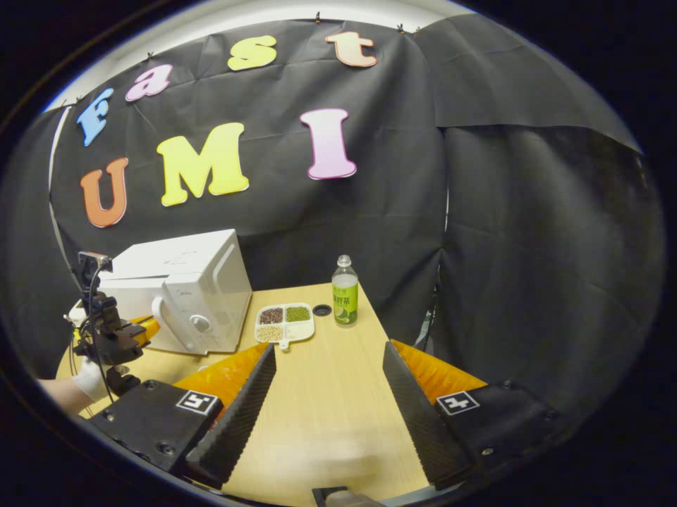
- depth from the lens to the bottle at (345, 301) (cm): 50.9
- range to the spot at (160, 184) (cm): 63.9
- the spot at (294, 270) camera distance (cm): 86.7
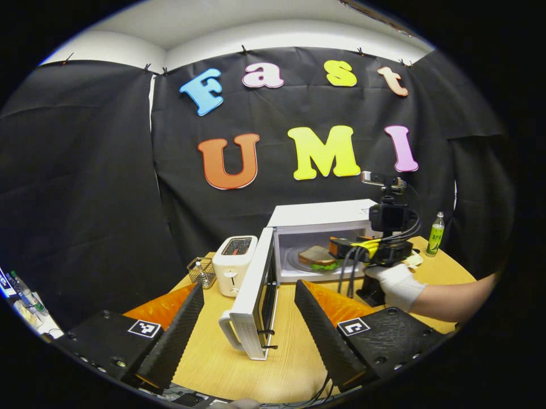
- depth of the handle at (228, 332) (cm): 20.7
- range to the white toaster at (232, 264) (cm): 45.2
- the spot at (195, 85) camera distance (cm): 70.6
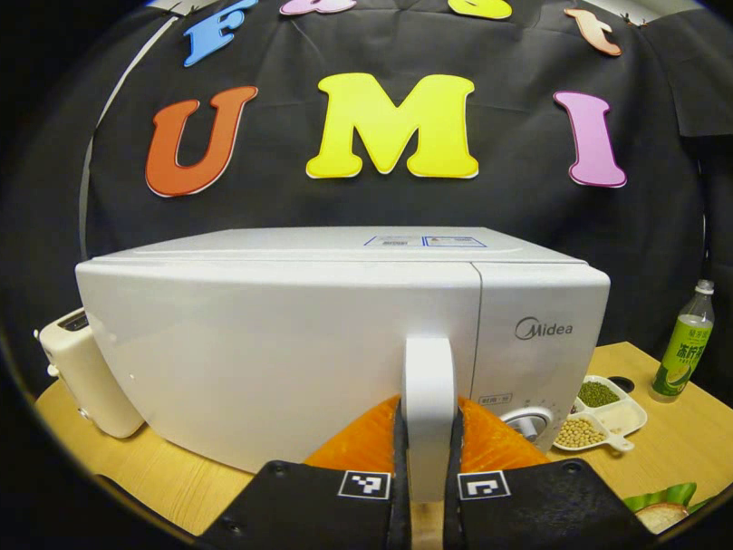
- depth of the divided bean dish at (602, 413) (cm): 22.3
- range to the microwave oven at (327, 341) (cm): 13.1
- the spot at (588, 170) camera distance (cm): 43.1
